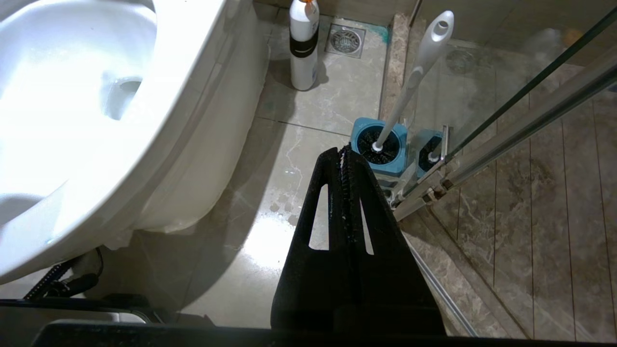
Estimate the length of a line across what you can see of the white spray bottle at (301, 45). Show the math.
Physical size ≈ 5.8 cm
Edges: (289, 45), (316, 45)
Size in pixels = 316 - 289 = 27 px
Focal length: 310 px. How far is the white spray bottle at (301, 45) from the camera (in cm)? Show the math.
Distance from the camera = focal length · physical size / size in pixels = 310 · 5.8 / 27 = 66.6 cm
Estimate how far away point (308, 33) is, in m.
0.624
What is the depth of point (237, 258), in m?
0.666
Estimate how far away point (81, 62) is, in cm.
50.2
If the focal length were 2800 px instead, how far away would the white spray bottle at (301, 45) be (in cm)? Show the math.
Distance from the camera = focal length · physical size / size in pixels = 2800 · 5.8 / 27 = 601.5 cm
